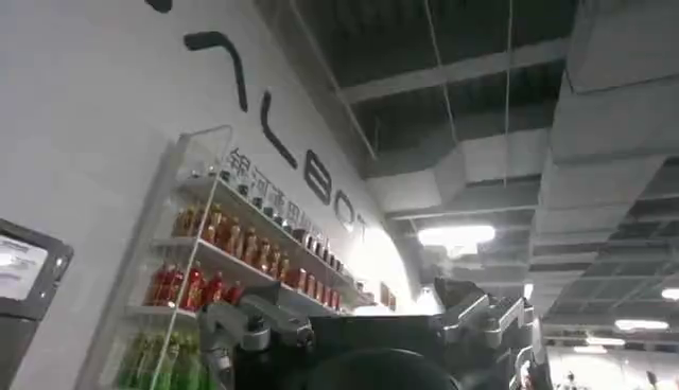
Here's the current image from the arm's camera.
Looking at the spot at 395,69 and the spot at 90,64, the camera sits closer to the spot at 90,64.
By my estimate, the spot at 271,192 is 2.32 m from the camera.
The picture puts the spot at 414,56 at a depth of 2.55 m.
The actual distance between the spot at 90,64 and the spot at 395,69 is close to 1.93 m.
